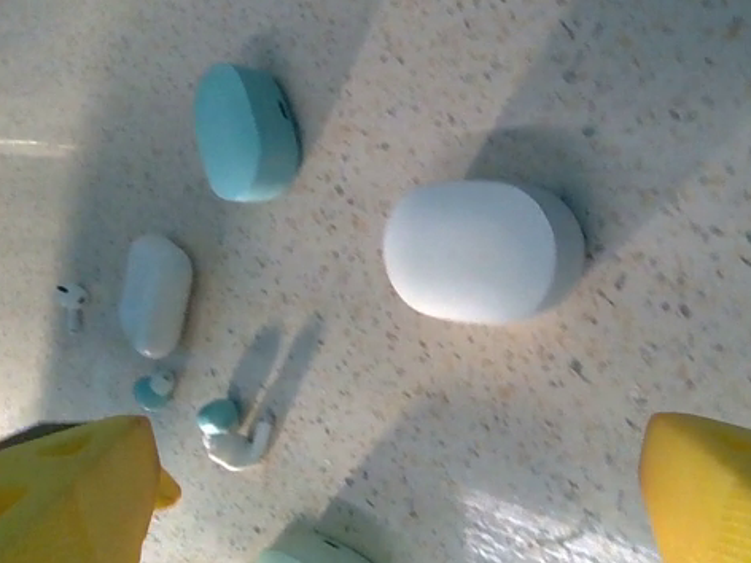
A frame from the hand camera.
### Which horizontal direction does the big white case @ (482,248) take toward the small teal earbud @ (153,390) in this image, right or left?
left

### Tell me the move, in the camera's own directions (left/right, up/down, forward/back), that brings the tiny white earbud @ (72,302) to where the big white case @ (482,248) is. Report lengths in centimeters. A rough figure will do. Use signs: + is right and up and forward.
23, 5, -22

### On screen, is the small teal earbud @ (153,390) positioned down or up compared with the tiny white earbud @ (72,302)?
down

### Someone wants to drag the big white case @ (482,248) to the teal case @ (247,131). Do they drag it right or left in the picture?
left

